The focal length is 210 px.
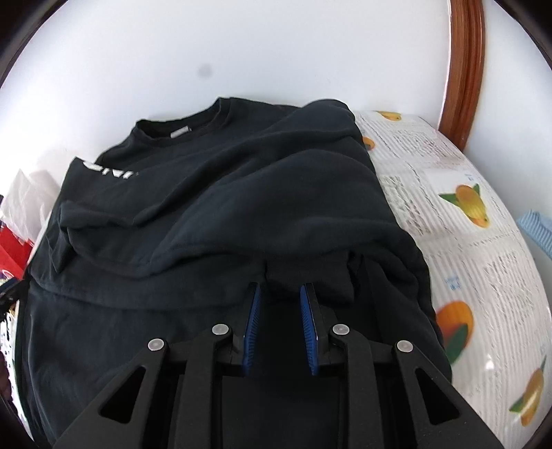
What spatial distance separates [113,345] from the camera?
11.3cm

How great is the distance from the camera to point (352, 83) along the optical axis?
29.1 cm

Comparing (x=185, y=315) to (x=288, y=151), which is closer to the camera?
(x=185, y=315)

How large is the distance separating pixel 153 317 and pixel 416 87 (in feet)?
1.727

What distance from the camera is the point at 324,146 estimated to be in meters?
0.185

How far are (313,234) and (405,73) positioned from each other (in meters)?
0.399

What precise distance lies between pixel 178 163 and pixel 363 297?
0.249 meters

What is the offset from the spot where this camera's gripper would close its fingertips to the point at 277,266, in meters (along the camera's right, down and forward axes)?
(-0.002, -0.018, -0.012)

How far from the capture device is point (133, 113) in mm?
280

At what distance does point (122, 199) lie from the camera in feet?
0.698

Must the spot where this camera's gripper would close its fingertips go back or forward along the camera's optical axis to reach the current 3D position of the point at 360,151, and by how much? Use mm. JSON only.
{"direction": "forward", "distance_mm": 53}

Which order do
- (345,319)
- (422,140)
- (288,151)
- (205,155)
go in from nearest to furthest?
(345,319), (288,151), (205,155), (422,140)

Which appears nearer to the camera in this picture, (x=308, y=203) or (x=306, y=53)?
(x=308, y=203)

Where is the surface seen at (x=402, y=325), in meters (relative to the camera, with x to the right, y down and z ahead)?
(0.068, 0.051, 0.096)

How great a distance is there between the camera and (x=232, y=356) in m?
0.063

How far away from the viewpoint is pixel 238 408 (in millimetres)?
85

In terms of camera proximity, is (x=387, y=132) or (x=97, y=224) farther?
(x=387, y=132)

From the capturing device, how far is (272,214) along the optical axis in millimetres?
126

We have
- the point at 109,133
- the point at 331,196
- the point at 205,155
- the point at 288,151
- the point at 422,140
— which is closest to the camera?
the point at 331,196

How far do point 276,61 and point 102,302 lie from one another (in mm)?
392

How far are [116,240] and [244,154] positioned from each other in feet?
0.527

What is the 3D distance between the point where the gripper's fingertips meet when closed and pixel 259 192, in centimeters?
6.3

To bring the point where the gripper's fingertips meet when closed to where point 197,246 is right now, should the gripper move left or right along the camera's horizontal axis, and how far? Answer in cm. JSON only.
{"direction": "left", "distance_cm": 5.1}

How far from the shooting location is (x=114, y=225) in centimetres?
18.7

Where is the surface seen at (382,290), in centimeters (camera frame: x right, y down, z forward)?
(5.8, 3.3, 10.8)

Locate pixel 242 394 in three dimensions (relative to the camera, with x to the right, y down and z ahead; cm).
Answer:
(-2.0, 8.7, 8.9)

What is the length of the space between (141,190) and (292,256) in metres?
0.212
